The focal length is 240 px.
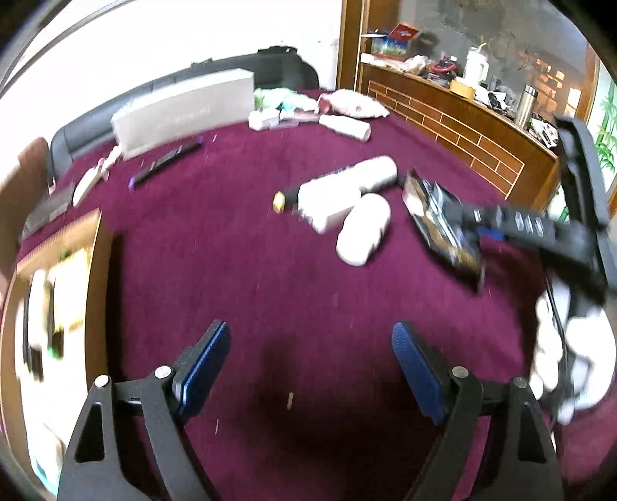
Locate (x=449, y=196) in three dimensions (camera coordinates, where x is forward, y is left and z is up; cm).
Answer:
(18.5, -12.9, 5.9)

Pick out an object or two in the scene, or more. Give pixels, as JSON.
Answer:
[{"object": "cardboard tray", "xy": [98, 278]}]

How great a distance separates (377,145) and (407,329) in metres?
0.355

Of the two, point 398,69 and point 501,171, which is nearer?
point 501,171

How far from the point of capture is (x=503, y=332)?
0.517 ft

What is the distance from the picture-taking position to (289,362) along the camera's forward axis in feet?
0.488

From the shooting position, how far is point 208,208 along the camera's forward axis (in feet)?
0.792

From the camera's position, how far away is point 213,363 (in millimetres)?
83

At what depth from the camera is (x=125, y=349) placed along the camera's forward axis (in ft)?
0.457

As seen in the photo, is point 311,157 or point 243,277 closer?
point 243,277

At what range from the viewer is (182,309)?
0.167 meters

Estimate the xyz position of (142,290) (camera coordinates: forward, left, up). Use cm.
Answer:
(17.5, 15.1, -2.6)

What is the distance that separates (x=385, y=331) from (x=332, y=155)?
0.261m

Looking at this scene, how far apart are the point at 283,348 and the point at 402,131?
1.504 feet

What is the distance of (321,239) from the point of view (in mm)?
218

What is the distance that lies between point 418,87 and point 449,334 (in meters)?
1.097

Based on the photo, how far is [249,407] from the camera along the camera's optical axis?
0.127 m

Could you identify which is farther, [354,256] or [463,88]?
[463,88]
